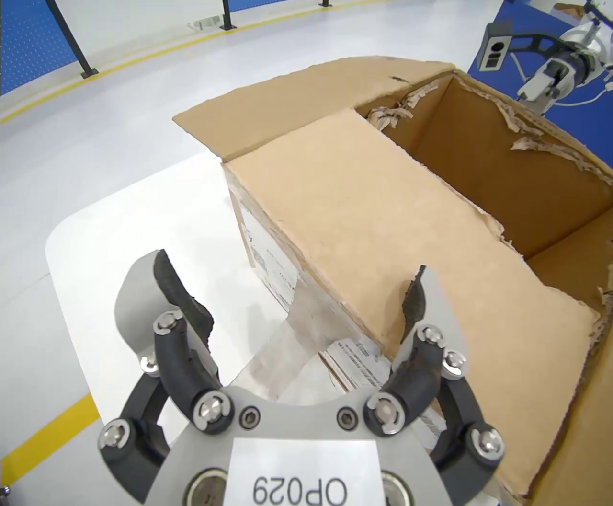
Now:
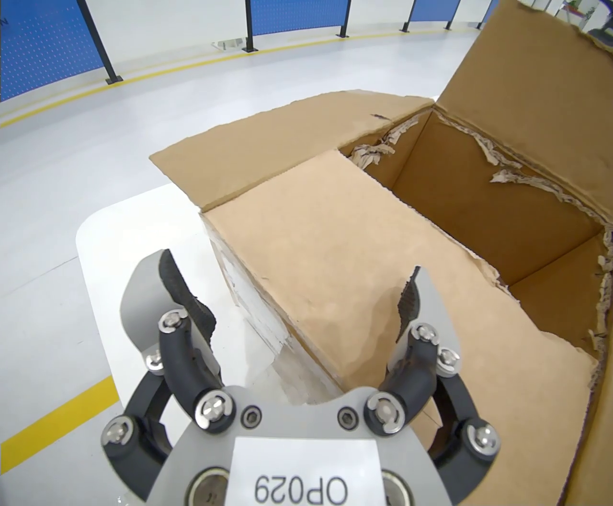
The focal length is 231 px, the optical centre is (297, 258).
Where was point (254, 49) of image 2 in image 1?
[232, 26]
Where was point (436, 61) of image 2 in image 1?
[425, 27]
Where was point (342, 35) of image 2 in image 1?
[325, 4]
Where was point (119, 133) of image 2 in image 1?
[98, 129]
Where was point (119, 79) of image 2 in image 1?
[95, 72]
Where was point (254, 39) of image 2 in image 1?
[231, 15]
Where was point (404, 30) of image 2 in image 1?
out of view
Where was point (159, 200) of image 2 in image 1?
[124, 201]
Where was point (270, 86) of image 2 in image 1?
[252, 65]
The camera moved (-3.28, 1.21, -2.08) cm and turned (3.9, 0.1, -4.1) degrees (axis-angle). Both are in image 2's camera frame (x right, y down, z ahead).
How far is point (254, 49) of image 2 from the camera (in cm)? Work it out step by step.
Match in image 1: (232, 26)
Lens distortion: too large to triangulate
Depth by eye ≈ 233.8 cm
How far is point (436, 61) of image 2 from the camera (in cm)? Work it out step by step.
Match in image 1: (425, 27)
Lens distortion: too large to triangulate
Depth by eye ≈ 269.0 cm
